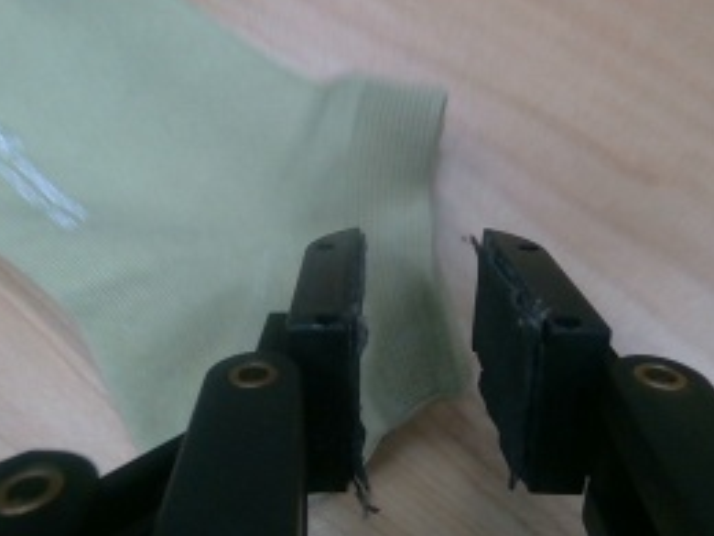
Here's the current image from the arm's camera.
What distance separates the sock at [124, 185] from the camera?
Roughly 0.135m.

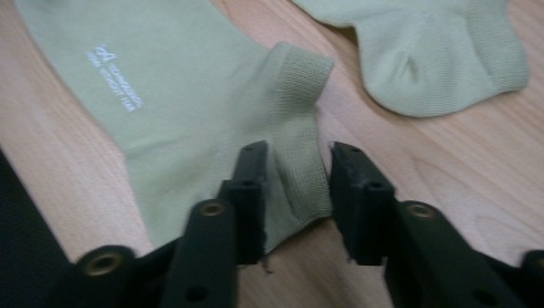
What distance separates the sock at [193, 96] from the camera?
Roughly 0.127m.

